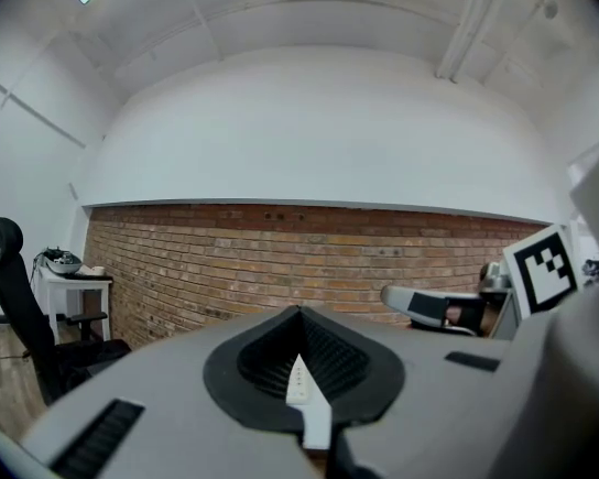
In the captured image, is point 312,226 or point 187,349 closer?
point 187,349

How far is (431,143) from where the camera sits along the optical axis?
78.8cm

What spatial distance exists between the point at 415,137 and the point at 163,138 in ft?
6.138

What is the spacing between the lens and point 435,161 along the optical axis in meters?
0.770

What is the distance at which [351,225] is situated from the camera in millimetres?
907

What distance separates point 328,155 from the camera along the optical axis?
0.826 meters

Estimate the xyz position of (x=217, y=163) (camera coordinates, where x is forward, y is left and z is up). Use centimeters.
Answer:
(88.2, 49.9, 45.5)

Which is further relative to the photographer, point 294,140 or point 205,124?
point 205,124

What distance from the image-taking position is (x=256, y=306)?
2.903ft

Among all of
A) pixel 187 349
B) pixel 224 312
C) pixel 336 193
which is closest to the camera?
pixel 187 349

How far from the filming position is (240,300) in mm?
897

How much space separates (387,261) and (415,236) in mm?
242

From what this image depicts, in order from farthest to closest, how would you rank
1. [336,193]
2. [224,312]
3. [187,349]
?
[224,312] > [336,193] > [187,349]

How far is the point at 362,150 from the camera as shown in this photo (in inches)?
32.08

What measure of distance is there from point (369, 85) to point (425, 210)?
1008 mm

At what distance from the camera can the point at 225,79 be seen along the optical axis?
40.13 inches

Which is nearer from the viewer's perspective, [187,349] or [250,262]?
[187,349]

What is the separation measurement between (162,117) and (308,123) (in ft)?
4.643

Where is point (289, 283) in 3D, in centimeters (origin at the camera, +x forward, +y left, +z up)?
(89.0, 5.6, -23.9)

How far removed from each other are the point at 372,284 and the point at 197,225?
3.692ft

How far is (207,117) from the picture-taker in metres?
0.959

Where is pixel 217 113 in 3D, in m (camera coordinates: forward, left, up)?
(0.953, 0.609, 0.917)

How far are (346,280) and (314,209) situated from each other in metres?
0.429
